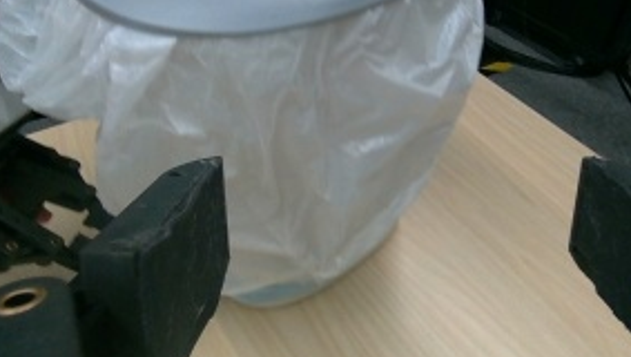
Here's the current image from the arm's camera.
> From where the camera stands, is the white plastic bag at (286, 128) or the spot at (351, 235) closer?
the white plastic bag at (286, 128)
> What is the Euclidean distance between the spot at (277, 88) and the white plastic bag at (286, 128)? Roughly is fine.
22 mm
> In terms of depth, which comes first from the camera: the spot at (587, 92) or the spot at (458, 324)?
the spot at (458, 324)
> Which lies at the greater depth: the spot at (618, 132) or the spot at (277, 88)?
the spot at (618, 132)
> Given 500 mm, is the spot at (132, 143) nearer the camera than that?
yes
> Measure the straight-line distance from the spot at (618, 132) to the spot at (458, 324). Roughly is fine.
1387 mm
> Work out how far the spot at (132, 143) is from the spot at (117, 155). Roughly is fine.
11 mm
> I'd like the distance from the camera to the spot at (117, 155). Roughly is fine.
225 mm
